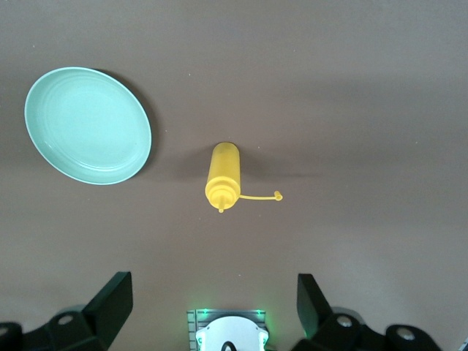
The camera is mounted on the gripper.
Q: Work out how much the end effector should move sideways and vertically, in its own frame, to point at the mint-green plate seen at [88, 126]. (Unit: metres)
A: Left 0.233 metres and up 0.108 metres
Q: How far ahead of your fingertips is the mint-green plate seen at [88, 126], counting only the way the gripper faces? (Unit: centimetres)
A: Approx. 32.6 centimetres
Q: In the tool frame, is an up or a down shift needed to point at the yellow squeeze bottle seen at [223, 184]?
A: Up
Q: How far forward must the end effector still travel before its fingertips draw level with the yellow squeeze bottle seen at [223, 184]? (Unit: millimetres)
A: Approx. 208 millimetres
